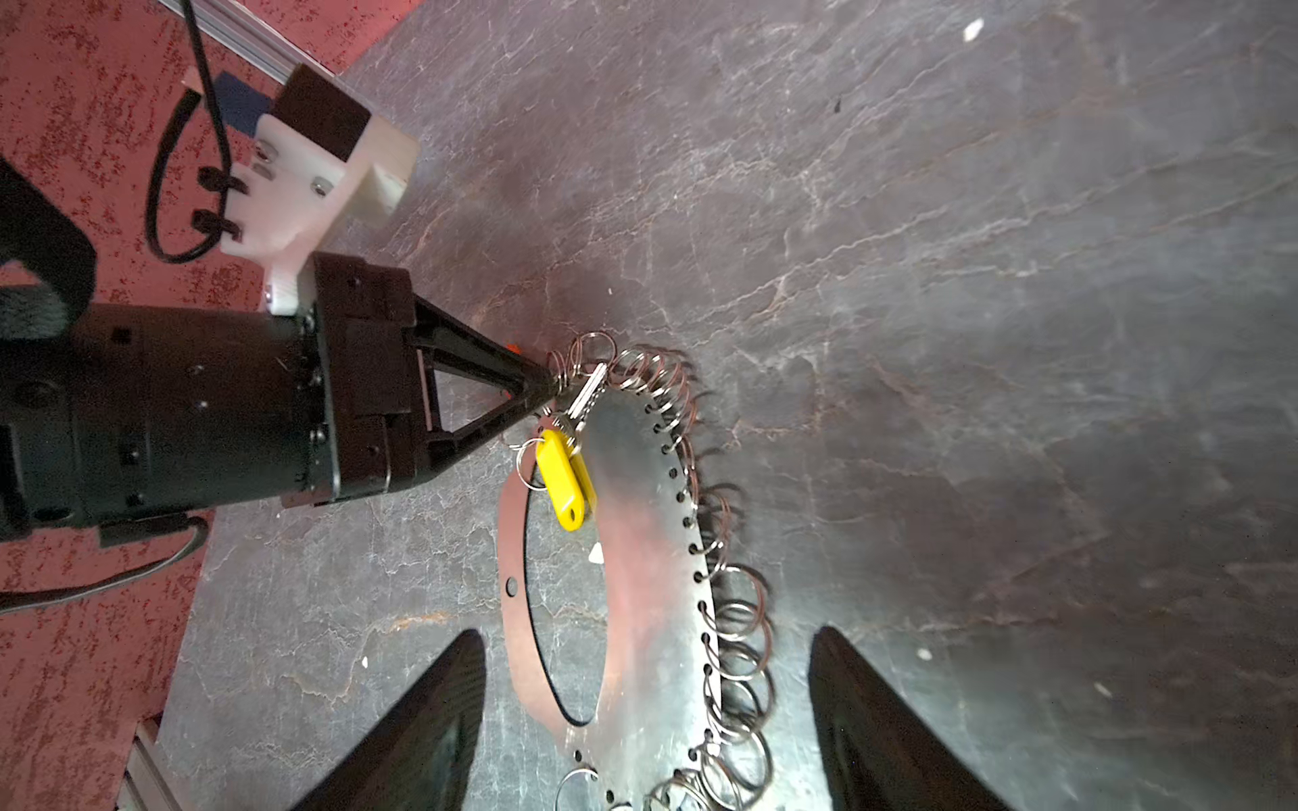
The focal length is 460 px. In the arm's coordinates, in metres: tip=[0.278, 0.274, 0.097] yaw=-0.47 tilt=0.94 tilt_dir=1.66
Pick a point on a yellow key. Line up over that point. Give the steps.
Yellow key: at (551, 449)
Where the gripper would land: (776, 604)
Error right in the image ≈ -0.098 m
Error up in the image ≈ 0.060 m
Image right, in the arm's axes = (cos(yaw), sin(yaw)) = (cos(-0.47), sin(-0.47)) = (0.892, -0.453)
Image up, in the arm's axes = (-sin(yaw), cos(yaw)) = (0.453, 0.892)
Move = error right * image right + error up * image up = -0.098 * (0.892, -0.453) + 0.060 * (0.453, 0.892) = (-0.060, 0.098) m
Target = tip + move = (0.278, 0.274) + (-0.060, 0.098) = (0.218, 0.372) m
Length of the move = sqrt((-0.060)^2 + 0.098^2) = 0.115 m
Lined up to begin with (within 0.02 m)? 0.115 >= 0.02, so no
